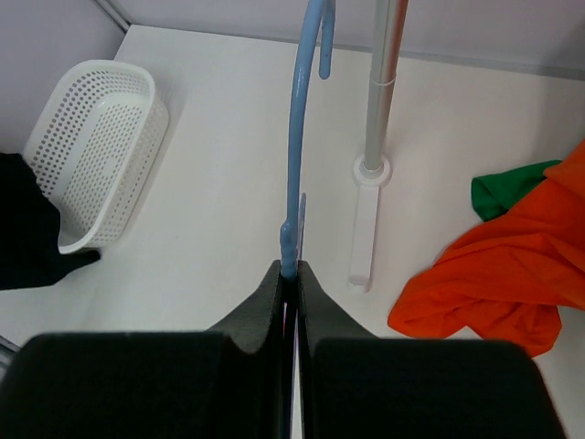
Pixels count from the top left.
(1) If I'm looking through this camera, how far away is the post seen at [384, 91] (centimetres)? Answer in JSON.
Solution: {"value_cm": 33.4}
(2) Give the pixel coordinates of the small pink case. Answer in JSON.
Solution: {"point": null}
(3) quick q: the surface at [363, 169] under 40 cm from the cam? Answer in JSON.
Solution: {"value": false}
